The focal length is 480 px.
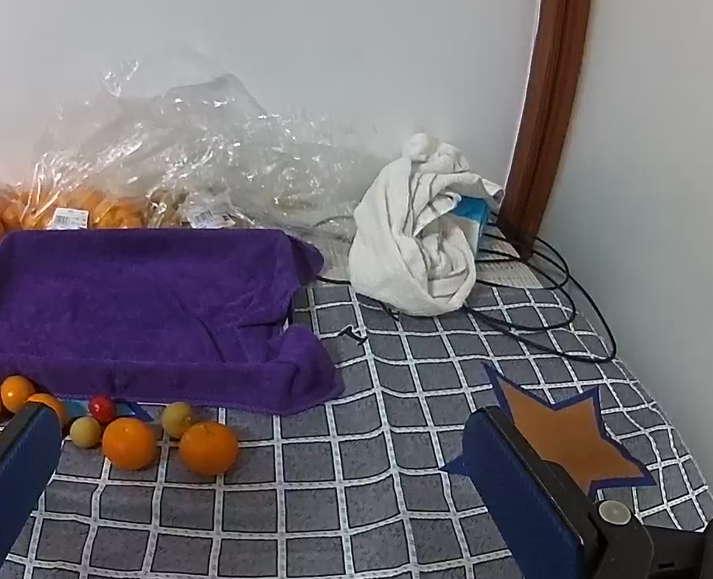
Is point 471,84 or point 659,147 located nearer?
point 659,147

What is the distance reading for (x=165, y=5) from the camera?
1.532 ft

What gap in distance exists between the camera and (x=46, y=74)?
1.544 feet

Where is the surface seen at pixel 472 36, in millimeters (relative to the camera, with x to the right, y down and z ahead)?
(171, -335, 573)

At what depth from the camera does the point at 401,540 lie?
28.2 centimetres

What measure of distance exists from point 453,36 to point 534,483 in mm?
618

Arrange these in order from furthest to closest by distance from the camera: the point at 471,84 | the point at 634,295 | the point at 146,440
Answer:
1. the point at 471,84
2. the point at 634,295
3. the point at 146,440

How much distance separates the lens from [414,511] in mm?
301

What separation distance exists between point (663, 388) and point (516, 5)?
51.8 centimetres

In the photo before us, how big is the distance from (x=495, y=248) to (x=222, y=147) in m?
0.379

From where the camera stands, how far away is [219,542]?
0.895 feet

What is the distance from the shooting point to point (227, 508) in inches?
11.54

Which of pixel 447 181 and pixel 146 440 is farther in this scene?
pixel 447 181

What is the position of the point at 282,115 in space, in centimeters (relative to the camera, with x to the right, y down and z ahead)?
(-9.1, -22.5, 58.6)

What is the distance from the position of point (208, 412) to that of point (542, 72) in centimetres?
59.9

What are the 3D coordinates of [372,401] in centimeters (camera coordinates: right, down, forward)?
(1.5, 9.0, 38.2)

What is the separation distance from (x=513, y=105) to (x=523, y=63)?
0.067 metres

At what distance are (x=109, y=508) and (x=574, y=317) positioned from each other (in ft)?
1.682

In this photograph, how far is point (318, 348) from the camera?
386 millimetres

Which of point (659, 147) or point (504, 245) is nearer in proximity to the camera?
point (659, 147)

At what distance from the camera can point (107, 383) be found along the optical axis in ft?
1.107

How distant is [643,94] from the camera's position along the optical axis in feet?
1.519

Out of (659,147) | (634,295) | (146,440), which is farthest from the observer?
(634,295)
